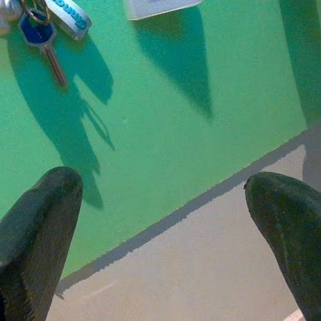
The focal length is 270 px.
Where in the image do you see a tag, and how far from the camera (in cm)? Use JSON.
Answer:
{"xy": [68, 14], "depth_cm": 15.4}

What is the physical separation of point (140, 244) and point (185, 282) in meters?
0.128

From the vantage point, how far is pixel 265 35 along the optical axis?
0.810 feet

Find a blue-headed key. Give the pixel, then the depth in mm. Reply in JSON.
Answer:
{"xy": [37, 34], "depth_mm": 153}

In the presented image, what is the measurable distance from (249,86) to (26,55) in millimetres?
195

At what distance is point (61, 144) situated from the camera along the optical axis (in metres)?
0.203

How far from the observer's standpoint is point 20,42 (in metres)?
0.162

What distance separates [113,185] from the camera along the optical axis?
23.9 cm

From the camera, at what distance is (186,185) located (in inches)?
11.05

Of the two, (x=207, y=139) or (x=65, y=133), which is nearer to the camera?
(x=65, y=133)

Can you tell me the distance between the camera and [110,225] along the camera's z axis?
0.257 metres

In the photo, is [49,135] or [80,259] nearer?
[49,135]

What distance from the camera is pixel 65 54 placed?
177 millimetres

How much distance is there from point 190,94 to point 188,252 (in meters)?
0.209

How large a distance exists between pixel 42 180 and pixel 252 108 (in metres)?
0.241

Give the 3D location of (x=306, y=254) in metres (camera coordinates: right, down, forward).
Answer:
(0.039, 0.025, 0.073)

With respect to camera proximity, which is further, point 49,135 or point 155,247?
point 155,247

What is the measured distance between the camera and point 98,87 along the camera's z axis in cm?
19.8

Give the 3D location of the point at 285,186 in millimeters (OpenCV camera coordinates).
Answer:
(38, 8, 83)
